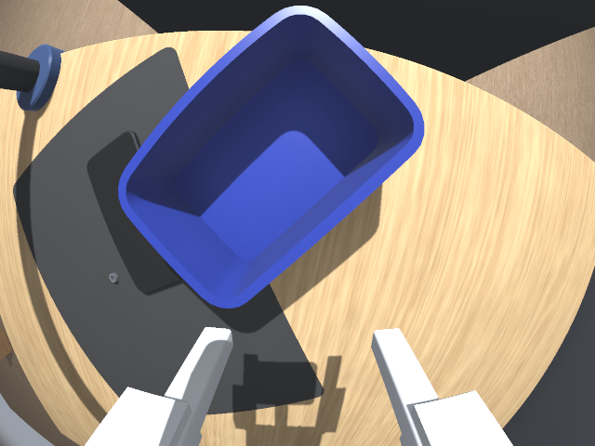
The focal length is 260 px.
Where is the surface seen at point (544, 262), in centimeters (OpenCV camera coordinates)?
(31.2, 5.0, 22.4)

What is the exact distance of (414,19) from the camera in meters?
0.476

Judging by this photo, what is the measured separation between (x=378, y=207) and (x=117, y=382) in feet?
1.403

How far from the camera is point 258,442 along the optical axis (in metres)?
0.292

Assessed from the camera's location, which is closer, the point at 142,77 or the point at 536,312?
the point at 142,77

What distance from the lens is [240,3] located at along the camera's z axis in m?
0.532

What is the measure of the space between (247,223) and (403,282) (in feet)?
0.505

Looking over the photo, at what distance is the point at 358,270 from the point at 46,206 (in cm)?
37.8

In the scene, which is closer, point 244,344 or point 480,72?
point 244,344

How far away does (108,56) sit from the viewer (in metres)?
0.187

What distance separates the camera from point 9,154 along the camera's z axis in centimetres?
20.8

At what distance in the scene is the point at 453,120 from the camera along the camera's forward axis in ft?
0.647

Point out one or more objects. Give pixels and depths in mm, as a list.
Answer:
- phone (119, 227): 216 mm
- bin (268, 154): 206 mm
- nut (112, 277): 235 mm

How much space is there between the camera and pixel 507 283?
0.755 feet

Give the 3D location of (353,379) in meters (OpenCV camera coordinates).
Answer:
(0.064, 0.178, 0.257)

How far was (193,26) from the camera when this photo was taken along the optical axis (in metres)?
0.668

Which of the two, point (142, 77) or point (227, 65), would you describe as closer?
point (227, 65)

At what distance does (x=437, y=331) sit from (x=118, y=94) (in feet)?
1.364
